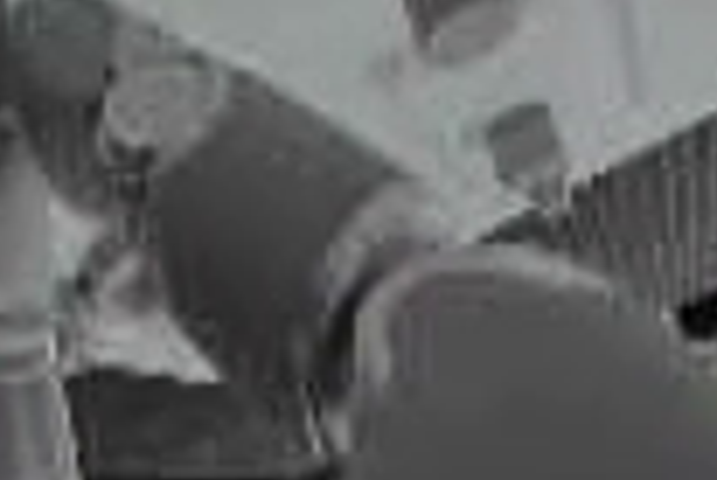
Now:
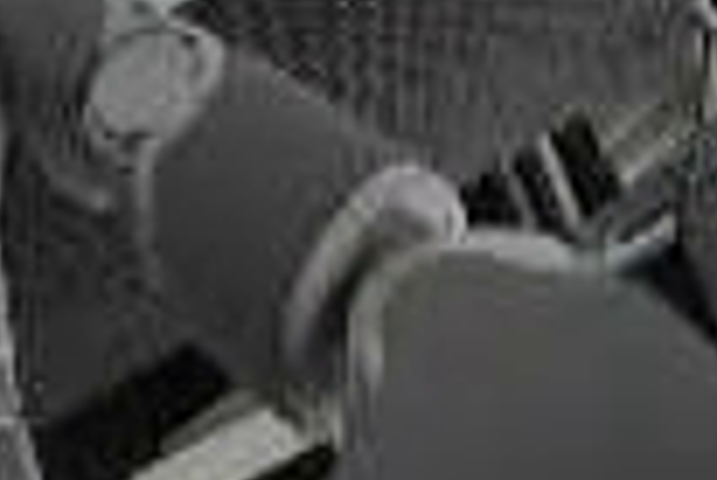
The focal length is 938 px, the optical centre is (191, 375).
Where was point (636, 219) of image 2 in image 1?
out of view
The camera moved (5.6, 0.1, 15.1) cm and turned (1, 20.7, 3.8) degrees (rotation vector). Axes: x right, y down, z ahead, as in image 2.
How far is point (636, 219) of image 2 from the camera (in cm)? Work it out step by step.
Match in image 1: out of view, so can't triangulate
Depth ≈ 104.5 cm
